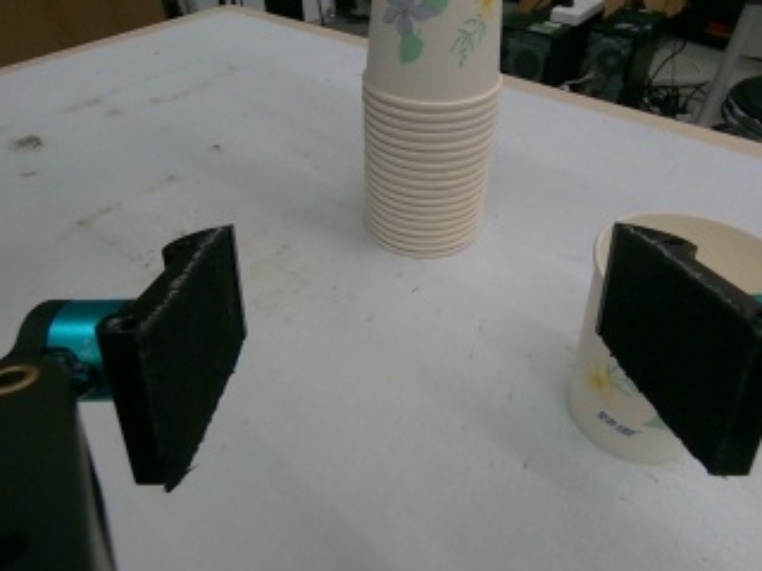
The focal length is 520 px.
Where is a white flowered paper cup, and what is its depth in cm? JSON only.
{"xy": [434, 36], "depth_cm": 22.5}
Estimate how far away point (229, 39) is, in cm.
60.0
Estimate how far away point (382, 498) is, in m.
0.200
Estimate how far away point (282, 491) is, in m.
0.202
